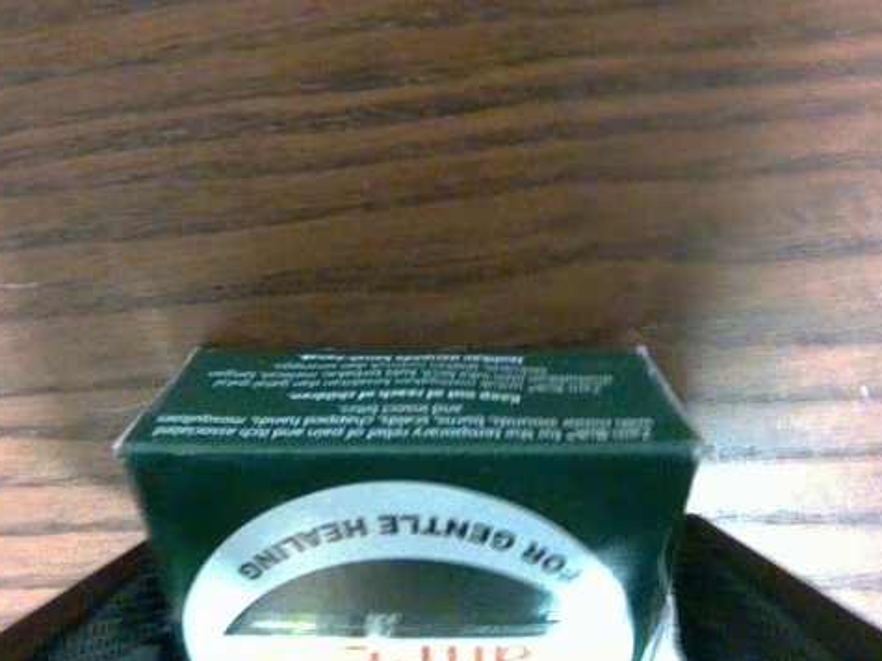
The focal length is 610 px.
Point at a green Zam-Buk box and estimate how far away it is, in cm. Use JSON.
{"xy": [413, 504], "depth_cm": 6.4}
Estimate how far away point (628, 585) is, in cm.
6.8
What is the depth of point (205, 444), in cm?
6.3
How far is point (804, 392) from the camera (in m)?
0.09
